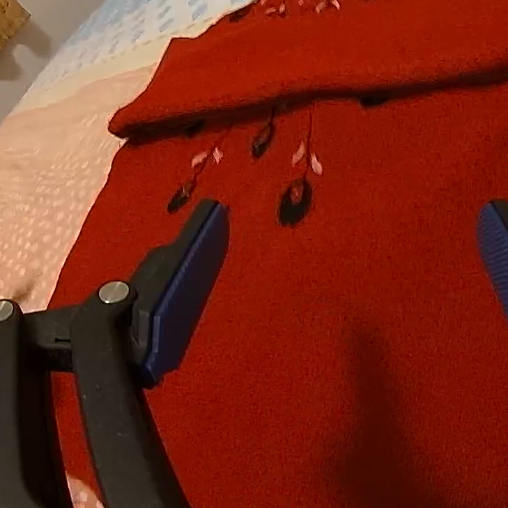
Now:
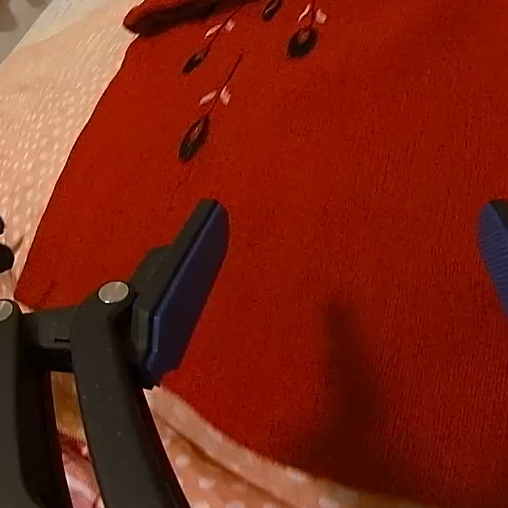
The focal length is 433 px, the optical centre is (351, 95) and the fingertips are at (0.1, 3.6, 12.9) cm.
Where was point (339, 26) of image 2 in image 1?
[338, 184]
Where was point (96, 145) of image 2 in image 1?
[88, 269]
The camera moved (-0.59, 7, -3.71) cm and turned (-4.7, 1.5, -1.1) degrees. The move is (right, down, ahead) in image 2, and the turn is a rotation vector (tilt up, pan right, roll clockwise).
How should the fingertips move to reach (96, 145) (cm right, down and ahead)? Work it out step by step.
In image 1: (88, 269)
Lens distortion: too large to triangulate
Estimated depth ≈ 29.8 cm
Right of the camera ≈ -20.2 cm
Down from the camera ≈ 4.0 cm
Offset = (right, down, depth) - fingertips = (-20.2, 4.0, 29.8) - (0.1, 3.6, 12.9) = (-20.3, 0.4, 16.9) cm
Is that point where the fingertips would close? no
